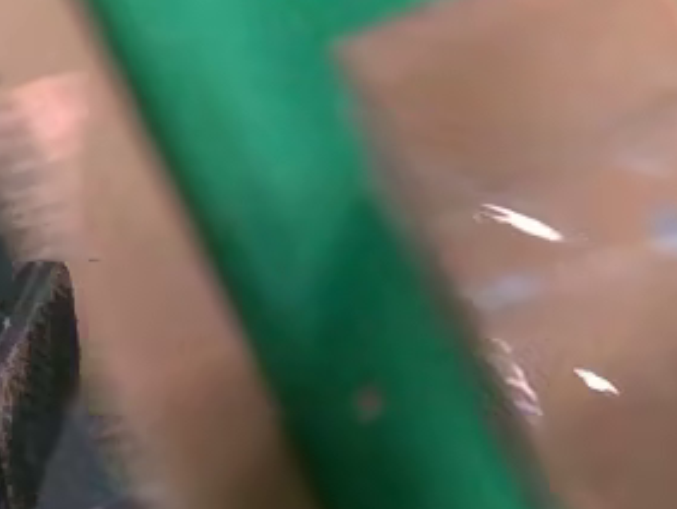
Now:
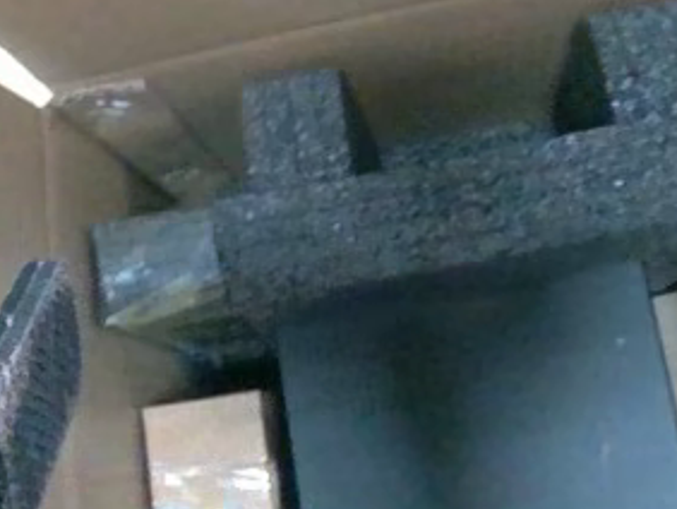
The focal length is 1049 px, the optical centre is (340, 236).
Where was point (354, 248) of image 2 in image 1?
out of view
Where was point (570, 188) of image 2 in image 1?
out of view
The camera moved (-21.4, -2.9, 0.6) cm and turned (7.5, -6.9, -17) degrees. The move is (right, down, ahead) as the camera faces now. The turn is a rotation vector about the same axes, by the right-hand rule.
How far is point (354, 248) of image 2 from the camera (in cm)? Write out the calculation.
Same point in image 1: out of view, so can't triangulate
Depth ≈ 38.9 cm
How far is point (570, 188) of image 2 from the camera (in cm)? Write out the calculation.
Same point in image 1: out of view, so can't triangulate
Depth ≈ 37.9 cm
